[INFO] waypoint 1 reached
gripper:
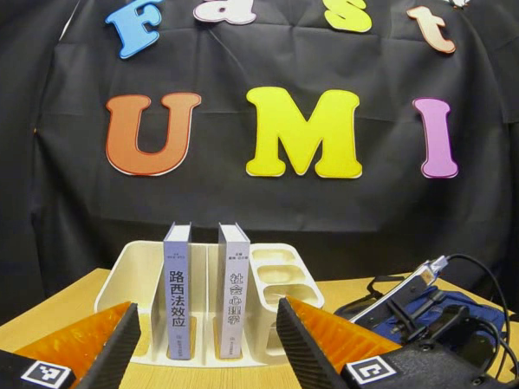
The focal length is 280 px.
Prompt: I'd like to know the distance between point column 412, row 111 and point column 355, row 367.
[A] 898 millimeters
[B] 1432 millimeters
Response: A

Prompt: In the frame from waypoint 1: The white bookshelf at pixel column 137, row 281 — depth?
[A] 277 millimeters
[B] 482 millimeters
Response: B

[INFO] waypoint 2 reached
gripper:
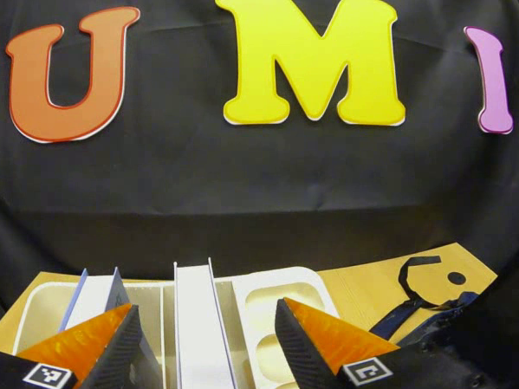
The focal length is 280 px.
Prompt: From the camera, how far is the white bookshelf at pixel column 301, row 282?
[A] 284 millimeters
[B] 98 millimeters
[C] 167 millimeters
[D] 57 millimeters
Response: A

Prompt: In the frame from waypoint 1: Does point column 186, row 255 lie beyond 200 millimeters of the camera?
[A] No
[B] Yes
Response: B

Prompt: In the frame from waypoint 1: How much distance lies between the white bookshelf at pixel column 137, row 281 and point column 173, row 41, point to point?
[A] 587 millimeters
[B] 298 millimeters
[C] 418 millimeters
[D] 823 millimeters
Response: D

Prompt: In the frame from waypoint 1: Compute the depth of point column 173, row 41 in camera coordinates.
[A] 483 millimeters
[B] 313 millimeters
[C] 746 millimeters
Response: C

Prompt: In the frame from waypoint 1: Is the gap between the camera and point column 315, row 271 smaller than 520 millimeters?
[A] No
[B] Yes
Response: A

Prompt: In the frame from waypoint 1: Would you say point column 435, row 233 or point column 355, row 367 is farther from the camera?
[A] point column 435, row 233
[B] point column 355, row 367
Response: A

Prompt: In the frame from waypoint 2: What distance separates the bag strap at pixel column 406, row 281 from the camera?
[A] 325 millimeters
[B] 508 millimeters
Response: B

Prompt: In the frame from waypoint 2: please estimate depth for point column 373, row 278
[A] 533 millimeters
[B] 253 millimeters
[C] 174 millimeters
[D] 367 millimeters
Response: A

